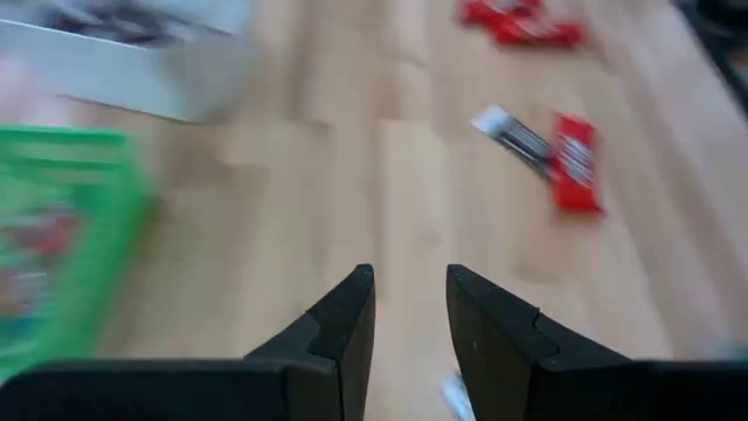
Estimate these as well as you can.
Does the left half of the photo contain less or more of the green basket seen at column 82, row 161 than the right half?
more
From the middle of the image, which direction, left or right, should a sideways sweep go so that it meets the red candy seen at column 575, row 177 on its way to the border?
right
